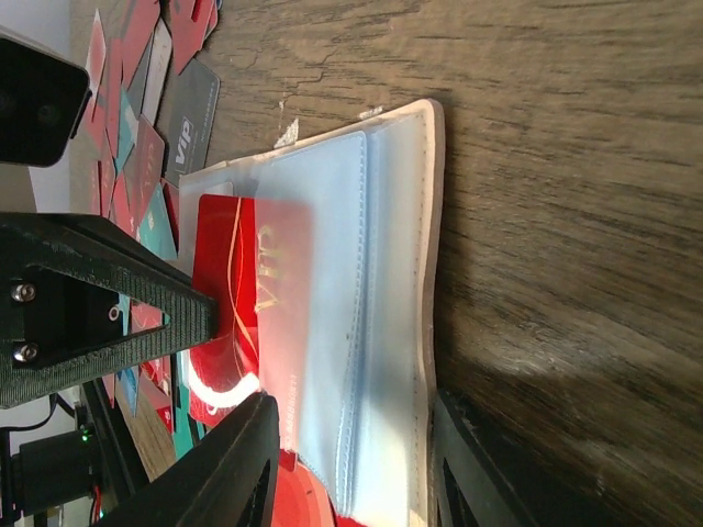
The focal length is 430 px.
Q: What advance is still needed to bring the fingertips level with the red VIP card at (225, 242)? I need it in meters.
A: Around 0.062 m.
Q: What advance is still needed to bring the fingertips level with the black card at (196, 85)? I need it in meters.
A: Around 0.149 m.
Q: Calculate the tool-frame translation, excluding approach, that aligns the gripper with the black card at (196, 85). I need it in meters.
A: Left by 0.077 m, then up by 0.063 m.
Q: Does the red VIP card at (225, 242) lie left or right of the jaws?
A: Left.
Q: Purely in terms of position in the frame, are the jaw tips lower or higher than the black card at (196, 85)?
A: Lower.
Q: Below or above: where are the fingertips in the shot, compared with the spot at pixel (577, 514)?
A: Above.
